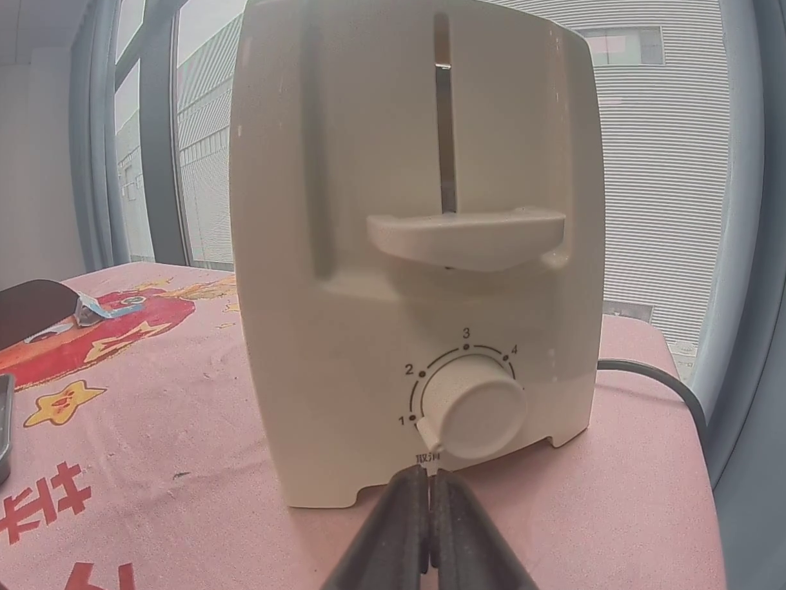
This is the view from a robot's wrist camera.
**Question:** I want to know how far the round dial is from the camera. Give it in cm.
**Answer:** ~9 centimeters

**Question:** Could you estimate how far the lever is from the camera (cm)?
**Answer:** ~7 centimeters

